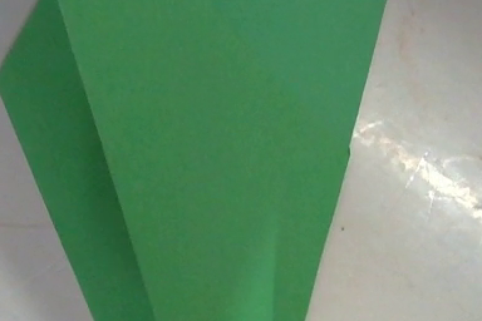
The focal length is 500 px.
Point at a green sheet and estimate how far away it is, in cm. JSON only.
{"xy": [221, 31], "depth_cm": 12.2}
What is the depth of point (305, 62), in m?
0.122
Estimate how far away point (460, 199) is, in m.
0.112
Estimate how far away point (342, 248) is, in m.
0.111
